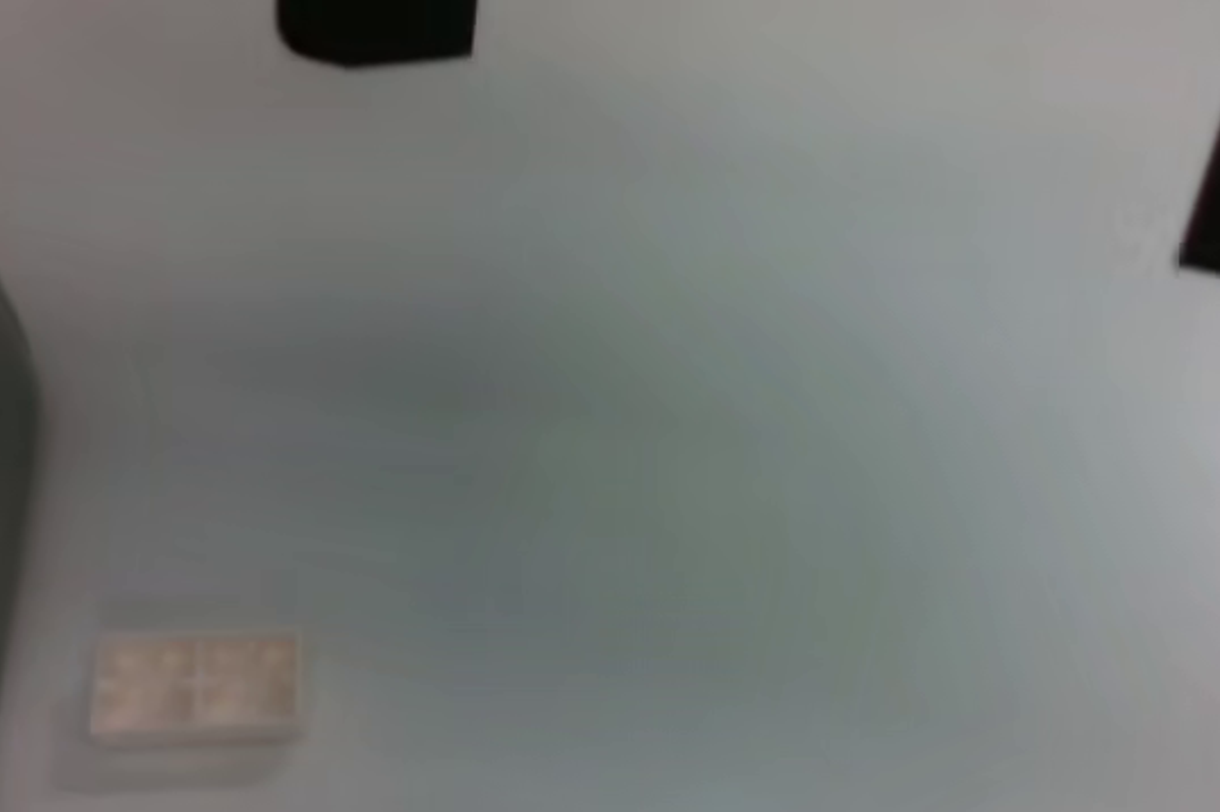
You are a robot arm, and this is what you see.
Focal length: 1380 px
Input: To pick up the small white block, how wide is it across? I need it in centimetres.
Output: 1.7 centimeters.
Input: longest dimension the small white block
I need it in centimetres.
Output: 3.1 centimeters.
